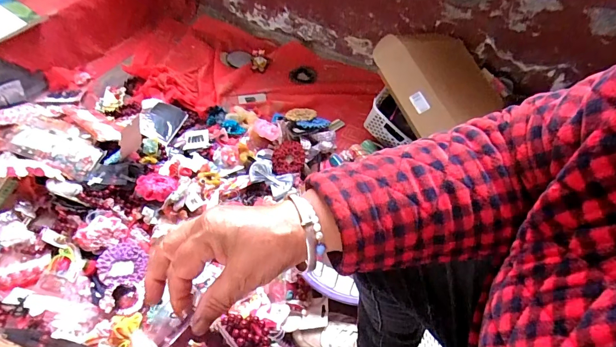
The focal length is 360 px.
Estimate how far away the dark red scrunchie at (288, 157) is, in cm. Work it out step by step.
Edges: (288, 140), (288, 173)
Physical span ≈ 9.1 cm
Apparent span = 173 − 140 = 33 px
Distance from the camera = focal length × physical span / apparent span = 360 × 9.1 / 33 = 99.3 cm
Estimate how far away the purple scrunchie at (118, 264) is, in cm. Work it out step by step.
Edges: (96, 263), (147, 263)
Physical span ≈ 11.0 cm
Apparent span = 147 − 96 = 51 px
Distance from the camera = focal length × physical span / apparent span = 360 × 11.0 / 51 = 77.6 cm
